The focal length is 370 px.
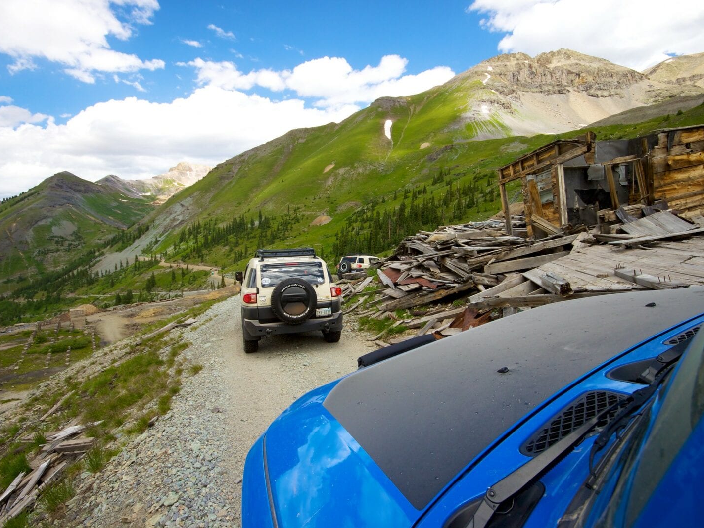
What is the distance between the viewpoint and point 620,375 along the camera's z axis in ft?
6.35

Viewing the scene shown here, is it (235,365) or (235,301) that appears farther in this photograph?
(235,301)

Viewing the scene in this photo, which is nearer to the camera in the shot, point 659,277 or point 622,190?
point 659,277

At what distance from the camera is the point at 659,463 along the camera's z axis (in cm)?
77

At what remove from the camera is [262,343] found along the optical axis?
1070 centimetres

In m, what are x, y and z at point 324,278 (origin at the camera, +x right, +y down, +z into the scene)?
(-0.73, 0.39, 9.99)

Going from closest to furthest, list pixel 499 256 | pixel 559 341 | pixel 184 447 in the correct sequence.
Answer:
pixel 559 341 → pixel 184 447 → pixel 499 256

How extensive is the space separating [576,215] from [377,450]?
57.4 ft

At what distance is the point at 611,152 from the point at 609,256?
1084 centimetres

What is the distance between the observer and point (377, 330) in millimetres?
11298

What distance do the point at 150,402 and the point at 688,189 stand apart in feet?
62.4

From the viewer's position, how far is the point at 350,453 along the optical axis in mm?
2015

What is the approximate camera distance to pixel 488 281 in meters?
10.7

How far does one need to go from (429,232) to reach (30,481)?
55.7 ft

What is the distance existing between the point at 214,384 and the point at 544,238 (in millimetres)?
10867

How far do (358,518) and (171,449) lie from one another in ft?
16.4

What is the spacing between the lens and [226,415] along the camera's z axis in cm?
646

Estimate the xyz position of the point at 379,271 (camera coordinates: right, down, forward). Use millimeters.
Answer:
(1221, 362, 16784)

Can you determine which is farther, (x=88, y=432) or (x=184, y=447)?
(x=88, y=432)

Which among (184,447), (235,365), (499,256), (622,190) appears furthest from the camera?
(622,190)

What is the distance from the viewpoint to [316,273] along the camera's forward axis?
32.9 ft

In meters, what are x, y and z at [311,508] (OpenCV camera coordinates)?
(-0.20, 1.19, 1.81)

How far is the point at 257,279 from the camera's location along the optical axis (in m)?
9.57
